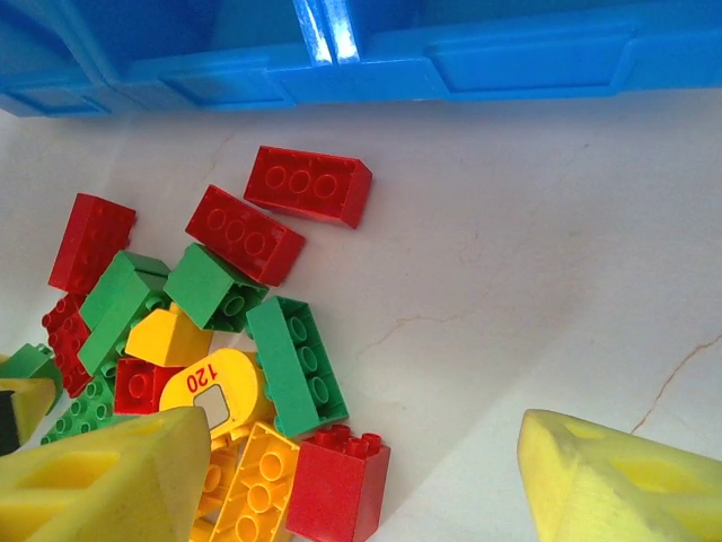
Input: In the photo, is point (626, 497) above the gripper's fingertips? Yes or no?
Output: no
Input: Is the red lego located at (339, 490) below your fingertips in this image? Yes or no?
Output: yes
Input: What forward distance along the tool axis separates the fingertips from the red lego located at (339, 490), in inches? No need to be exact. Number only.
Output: 2
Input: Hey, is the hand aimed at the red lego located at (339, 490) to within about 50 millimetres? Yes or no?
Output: no
